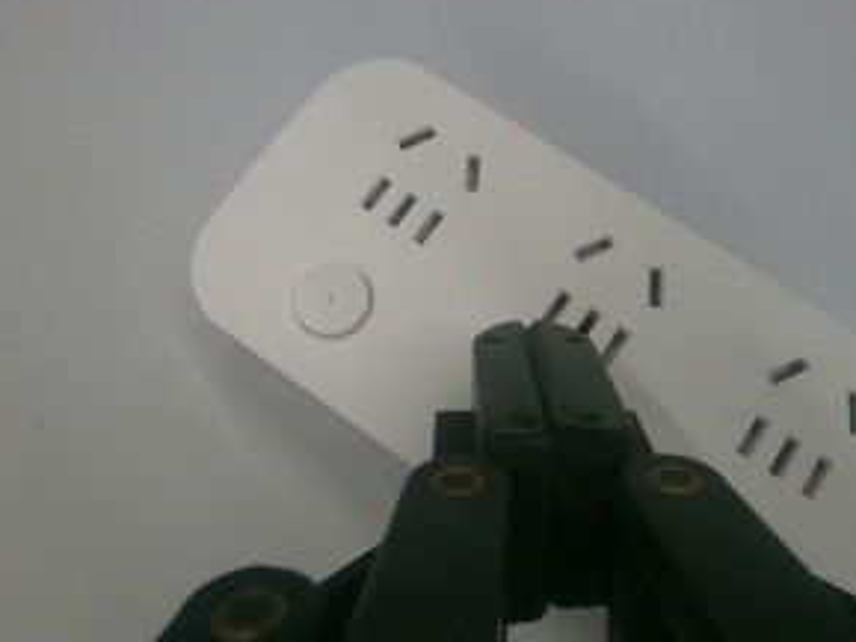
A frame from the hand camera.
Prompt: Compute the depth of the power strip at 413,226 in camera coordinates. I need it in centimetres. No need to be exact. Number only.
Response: 13

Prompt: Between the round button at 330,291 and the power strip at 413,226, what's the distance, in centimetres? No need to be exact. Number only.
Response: 2

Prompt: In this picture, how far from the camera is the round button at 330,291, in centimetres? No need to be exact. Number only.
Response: 12

